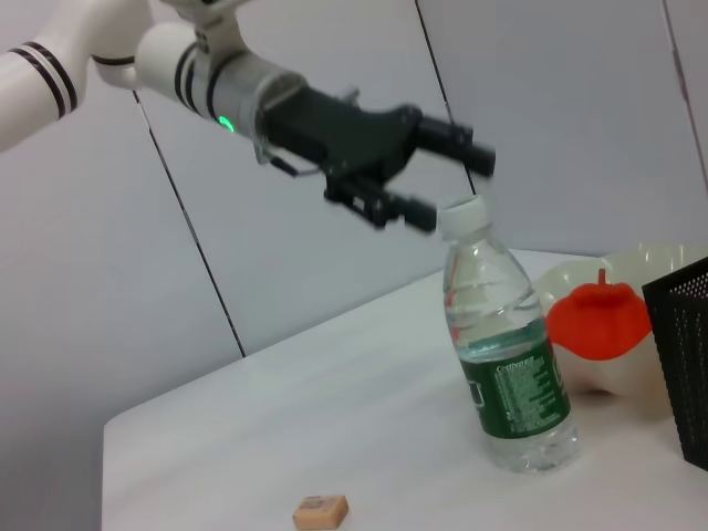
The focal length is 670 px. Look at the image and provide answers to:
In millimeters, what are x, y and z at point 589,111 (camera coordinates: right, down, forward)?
(246, -169, 731)

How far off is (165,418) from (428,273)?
0.43m

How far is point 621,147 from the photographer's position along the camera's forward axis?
71.1cm

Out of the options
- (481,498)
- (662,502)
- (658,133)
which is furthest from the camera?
(658,133)

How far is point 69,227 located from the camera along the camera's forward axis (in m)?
0.83

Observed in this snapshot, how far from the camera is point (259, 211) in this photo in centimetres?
90.6

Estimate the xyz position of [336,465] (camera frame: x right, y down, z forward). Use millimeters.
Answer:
(-19, 156, 529)

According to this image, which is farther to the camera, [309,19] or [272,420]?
[309,19]

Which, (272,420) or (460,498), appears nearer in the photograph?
(460,498)

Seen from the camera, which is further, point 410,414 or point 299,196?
point 299,196

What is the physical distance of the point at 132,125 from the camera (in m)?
0.84

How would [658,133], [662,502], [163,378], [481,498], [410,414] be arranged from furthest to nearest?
[163,378], [658,133], [410,414], [481,498], [662,502]

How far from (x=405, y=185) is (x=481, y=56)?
0.21 m

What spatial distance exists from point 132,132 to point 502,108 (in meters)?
0.47

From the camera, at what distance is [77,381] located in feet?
2.81

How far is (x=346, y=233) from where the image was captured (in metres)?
0.95

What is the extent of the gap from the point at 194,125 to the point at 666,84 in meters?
0.55

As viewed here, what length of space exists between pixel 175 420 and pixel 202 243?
0.24m

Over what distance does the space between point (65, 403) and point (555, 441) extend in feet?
2.17

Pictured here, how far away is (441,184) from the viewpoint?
987mm

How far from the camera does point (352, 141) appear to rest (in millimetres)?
433

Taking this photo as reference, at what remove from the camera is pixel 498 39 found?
32.08 inches

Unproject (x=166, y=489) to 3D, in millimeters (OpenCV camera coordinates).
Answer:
(-171, 196, 593)
